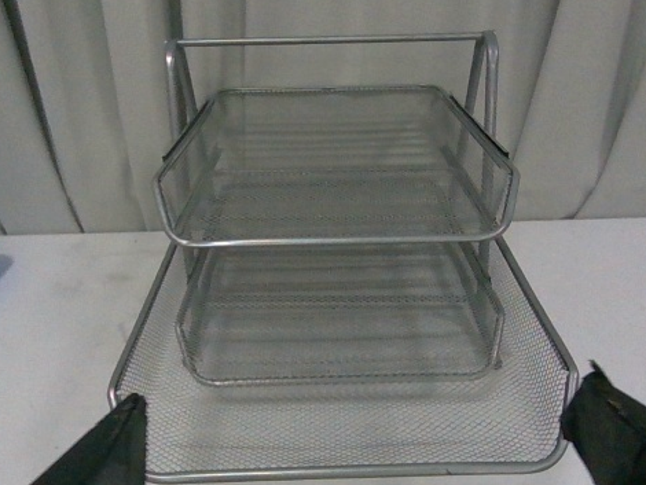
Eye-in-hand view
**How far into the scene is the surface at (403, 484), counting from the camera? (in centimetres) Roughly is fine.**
39

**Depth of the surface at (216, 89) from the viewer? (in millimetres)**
627

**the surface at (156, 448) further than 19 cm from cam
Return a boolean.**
True

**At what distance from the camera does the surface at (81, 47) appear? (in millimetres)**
601

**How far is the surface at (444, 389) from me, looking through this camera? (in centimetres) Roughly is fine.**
48

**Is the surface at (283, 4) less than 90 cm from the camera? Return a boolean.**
True

